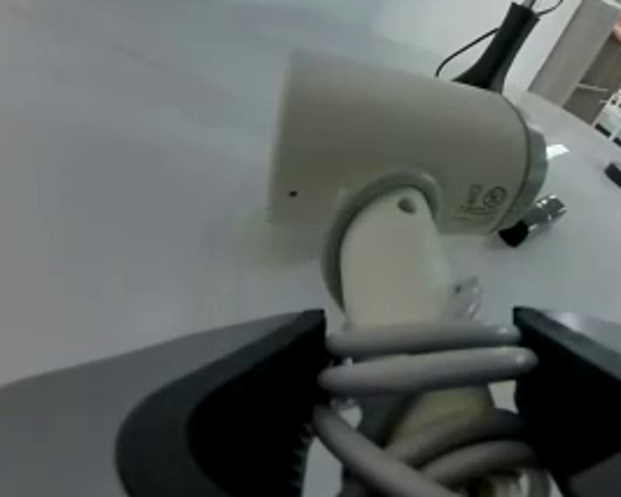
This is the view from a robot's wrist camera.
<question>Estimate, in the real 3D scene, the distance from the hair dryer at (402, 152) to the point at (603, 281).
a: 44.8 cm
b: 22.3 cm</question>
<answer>b</answer>
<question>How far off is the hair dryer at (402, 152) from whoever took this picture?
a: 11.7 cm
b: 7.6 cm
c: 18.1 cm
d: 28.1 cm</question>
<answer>a</answer>
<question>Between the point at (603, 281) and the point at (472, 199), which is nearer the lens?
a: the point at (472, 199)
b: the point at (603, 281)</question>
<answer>a</answer>
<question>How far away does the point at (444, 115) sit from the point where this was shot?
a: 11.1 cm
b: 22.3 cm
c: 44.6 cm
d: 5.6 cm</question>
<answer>a</answer>
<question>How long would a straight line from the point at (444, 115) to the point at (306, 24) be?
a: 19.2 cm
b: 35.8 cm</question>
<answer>b</answer>
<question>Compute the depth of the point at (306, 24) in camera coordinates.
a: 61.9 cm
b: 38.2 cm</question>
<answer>b</answer>
